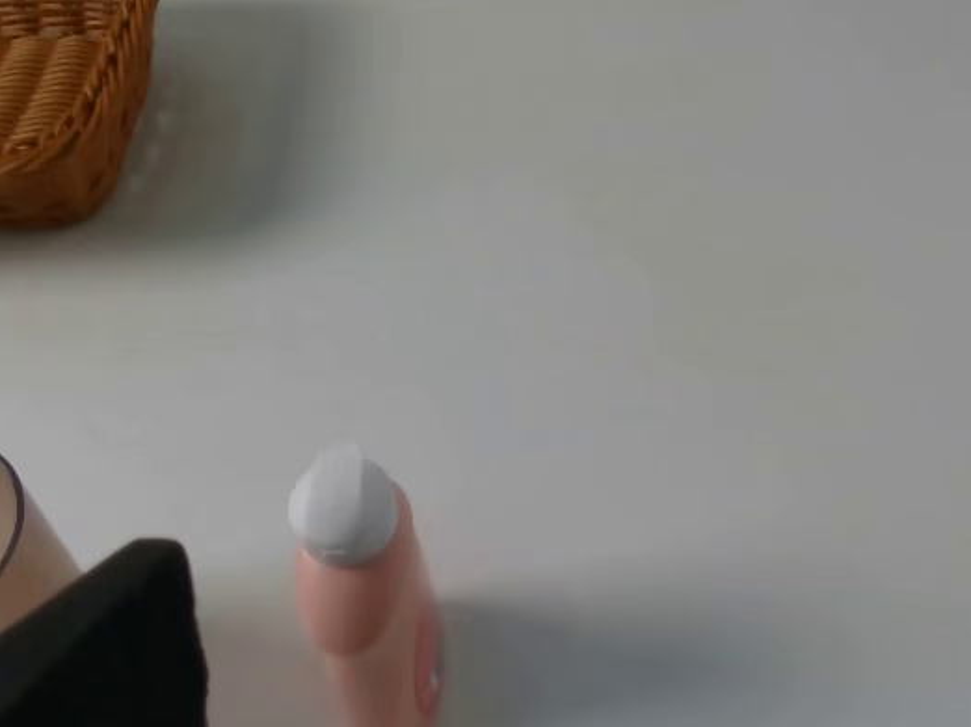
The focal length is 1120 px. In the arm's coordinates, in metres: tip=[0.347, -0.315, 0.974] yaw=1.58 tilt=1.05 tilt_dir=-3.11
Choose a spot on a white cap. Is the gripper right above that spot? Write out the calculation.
White cap: at (345, 506)
Going straight down, the gripper lands: below the picture
Offset right in the picture: about -0.078 m
Offset up in the picture: about 0.091 m
Picture right, in the arm's axes = (cos(yaw), sin(yaw)) = (cos(1.58), sin(1.58)) = (-0.009, 1.000)
Picture up, in the arm's axes = (-sin(yaw), cos(yaw)) = (-1.000, -0.009)
Move = offset right * picture right + offset up * picture up = -0.078 * (-0.009, 1.000) + 0.091 * (-1.000, -0.009) = (-0.090, -0.079) m
Goal = tip + move = (0.347, -0.315) + (-0.090, -0.079) = (0.257, -0.394) m
Distance to move = sqrt((-0.090)^2 + (-0.079)^2) = 0.120 m
Lined up (within 0.02 m)? 0.120 >= 0.02, so no
